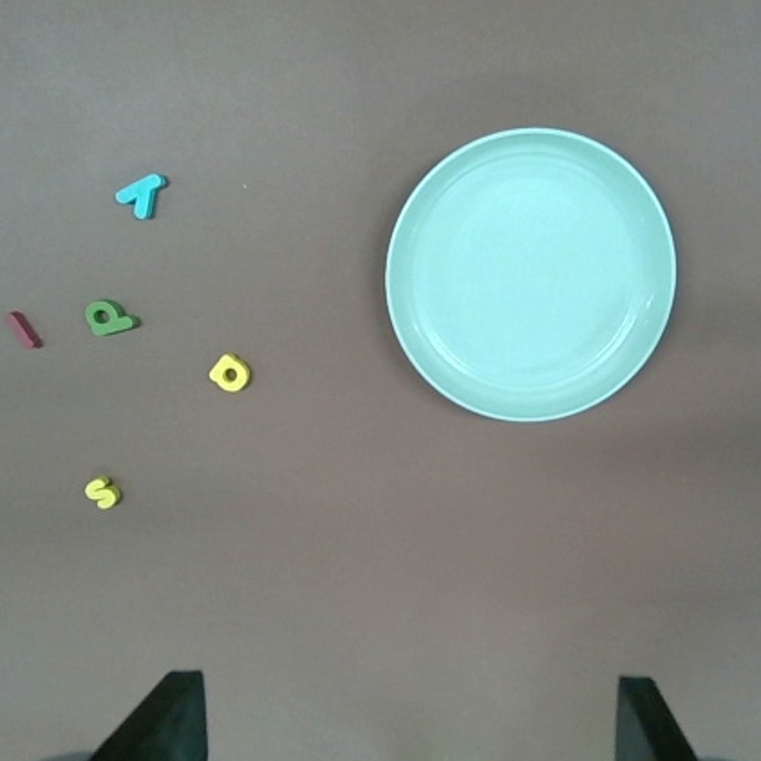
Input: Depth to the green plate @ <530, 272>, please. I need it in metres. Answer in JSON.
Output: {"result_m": 0.495}
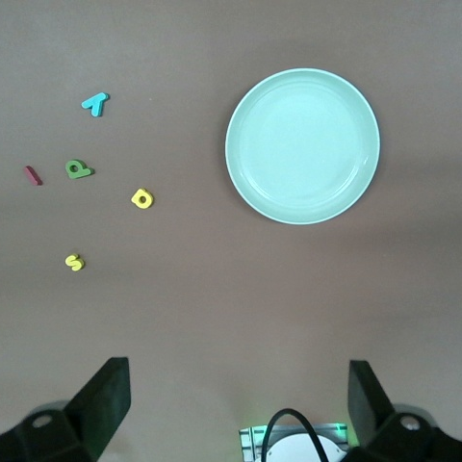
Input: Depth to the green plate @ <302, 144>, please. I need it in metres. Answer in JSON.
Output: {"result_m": 0.496}
